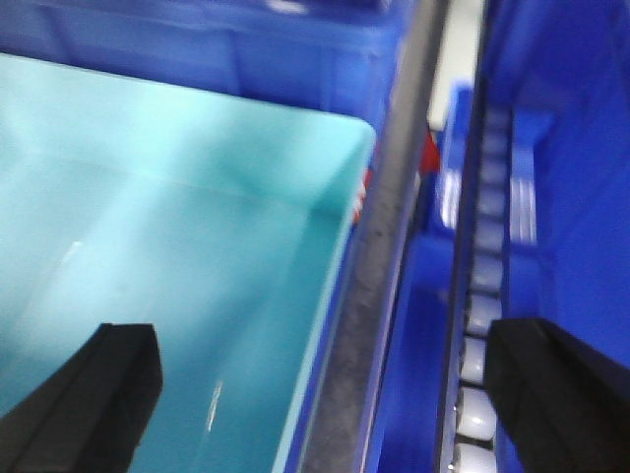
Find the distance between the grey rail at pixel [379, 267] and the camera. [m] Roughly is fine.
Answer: 0.36 meters.
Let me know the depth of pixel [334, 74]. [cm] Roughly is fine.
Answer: 32 centimeters.
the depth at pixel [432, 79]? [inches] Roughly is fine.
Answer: 19 inches.
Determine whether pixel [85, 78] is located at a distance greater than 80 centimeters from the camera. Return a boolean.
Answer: False
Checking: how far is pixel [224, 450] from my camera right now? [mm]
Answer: 289 millimeters.
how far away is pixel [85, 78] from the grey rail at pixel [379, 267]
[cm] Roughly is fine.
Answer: 25 centimeters.
